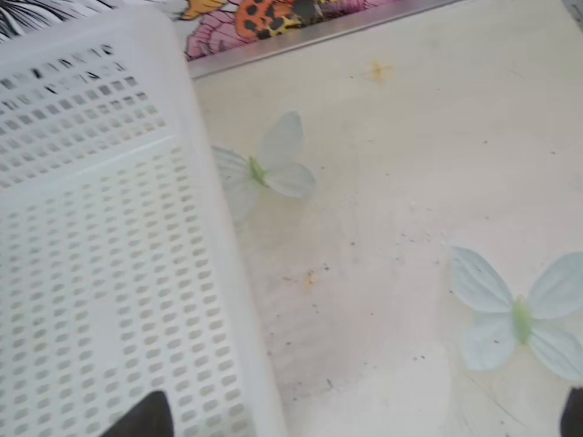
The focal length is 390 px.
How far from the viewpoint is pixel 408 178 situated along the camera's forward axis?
0.318 m

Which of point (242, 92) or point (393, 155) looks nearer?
point (393, 155)

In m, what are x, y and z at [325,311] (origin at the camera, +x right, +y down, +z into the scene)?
(0.029, 0.064, 0.302)

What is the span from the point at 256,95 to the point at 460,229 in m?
0.221

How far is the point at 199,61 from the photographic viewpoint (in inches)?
16.82

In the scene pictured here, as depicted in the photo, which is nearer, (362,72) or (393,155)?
(393,155)

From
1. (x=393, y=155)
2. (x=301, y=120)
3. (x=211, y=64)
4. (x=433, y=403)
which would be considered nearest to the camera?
(x=433, y=403)

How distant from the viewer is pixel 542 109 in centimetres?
30.6

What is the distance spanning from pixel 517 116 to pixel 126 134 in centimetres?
33.9

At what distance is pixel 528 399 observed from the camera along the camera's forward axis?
0.817ft

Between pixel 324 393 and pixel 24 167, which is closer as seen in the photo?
pixel 324 393

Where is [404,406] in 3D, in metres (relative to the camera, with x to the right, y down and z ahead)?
(0.079, 0.119, 0.269)

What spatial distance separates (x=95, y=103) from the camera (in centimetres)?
33.2

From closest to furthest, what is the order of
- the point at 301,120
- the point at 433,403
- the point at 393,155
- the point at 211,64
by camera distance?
the point at 433,403
the point at 393,155
the point at 301,120
the point at 211,64

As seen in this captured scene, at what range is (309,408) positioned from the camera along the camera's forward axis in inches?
11.21

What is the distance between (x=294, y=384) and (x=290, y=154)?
172 millimetres

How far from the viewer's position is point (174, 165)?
0.373 meters

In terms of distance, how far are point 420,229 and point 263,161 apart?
148 millimetres

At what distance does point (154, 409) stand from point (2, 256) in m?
0.357

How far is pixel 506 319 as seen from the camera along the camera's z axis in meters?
0.267

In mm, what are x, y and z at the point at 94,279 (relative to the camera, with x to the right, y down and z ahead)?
(-151, 44, 358)

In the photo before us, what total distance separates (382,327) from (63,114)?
0.936ft

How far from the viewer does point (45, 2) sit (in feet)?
1.212
